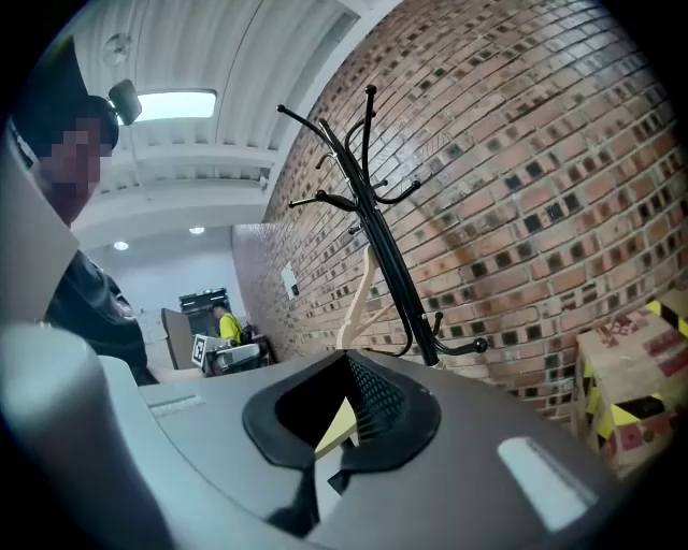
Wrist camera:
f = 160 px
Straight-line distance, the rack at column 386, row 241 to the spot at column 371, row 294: 461 mm.
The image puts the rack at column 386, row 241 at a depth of 311 mm.
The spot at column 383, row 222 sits 311 mm from the camera.
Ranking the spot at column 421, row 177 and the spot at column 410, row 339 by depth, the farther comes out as the spot at column 421, row 177.
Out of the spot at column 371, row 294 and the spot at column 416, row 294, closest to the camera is the spot at column 416, row 294.
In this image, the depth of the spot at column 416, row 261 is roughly 548 mm.
